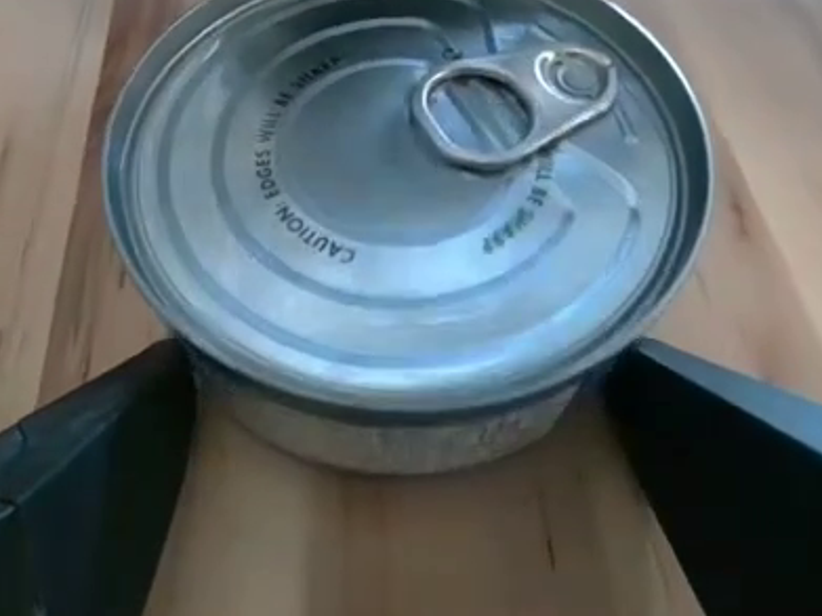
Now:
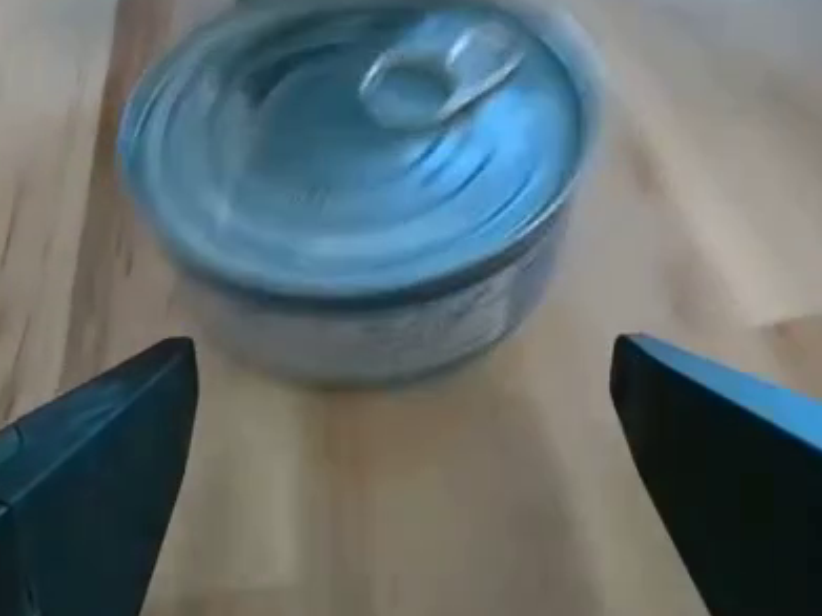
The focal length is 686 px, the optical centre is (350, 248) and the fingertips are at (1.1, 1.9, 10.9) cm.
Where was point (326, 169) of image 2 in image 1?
[363, 209]
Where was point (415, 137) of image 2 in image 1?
[480, 177]
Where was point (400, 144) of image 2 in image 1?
[460, 183]
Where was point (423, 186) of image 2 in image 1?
[487, 247]
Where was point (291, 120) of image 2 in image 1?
[324, 133]
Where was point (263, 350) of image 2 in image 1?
[268, 429]
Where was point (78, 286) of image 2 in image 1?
[62, 300]
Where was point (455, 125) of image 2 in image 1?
[533, 166]
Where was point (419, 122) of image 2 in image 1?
[486, 159]
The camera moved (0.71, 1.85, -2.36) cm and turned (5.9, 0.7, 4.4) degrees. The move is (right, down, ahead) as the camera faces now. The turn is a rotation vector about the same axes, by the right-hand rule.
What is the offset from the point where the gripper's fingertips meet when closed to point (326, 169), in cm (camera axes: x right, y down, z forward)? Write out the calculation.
Match in image 1: (363, 209)
Lens distortion: small
With the camera's turn undone = (363, 209) rotated by (-5.9, -0.7, -4.4) degrees = (354, 279)
Parallax in y = 279 − 169 = 110 px
Pixels from centre = 279 − 248 = 31 px
Depth = (focal length × move down − pixels from centre × move ahead) ÷ parallax = (686 × 1.85 − 31 × (-2.36)) ÷ 110 = (1269.1 − (-73.16)) ÷ 110 = 1342.26 ÷ 110 = 12.2 cm
Right of the camera = (x − centre x) × depth ÷ focal length = (326 − 350) × 12.2 ÷ 686 = -0.4 cm
Down from the camera = (y − centre y) × depth ÷ focal length = (169 − 248) × 12.2 ÷ 686 = -1.4 cm
Offset = (right, down, depth) − fingertips = (-0.4, -1.4, 12.2) − (1.1, 1.9, 10.9) = (-1.5, -3.3, 1.3) cm
Between the fingers? no
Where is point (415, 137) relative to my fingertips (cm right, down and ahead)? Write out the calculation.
Match in image 1: (480, 177)
Lens distortion: small
With the camera's turn undone = (480, 177) rotated by (-5.9, -0.7, -4.4) degrees = (468, 239)
Parallax in y = 239 − 137 = 102 px
Pixels from centre = 239 − 248 = -9 px
Depth = (focal length × move down − pixels from centre × move ahead) ÷ parallax = (686 × 1.85 − (-9) × (-2.36)) ÷ 102 = (1269.1 − 21.24) ÷ 102 = 1247.86 ÷ 102 = 12.2 cm
Right of the camera = (x − centre x) × depth ÷ focal length = (415 − 350) × 12.2 ÷ 686 = 1.2 cm
Down from the camera = (y − centre y) × depth ÷ focal length = (137 − 248) × 12.2 ÷ 686 = -2.0 cm
Offset = (right, down, depth) − fingertips = (1.2, -2.0, 12.2) − (1.1, 1.9, 10.9) = (0.1, -3.9, 1.3) cm
Between the fingers? no
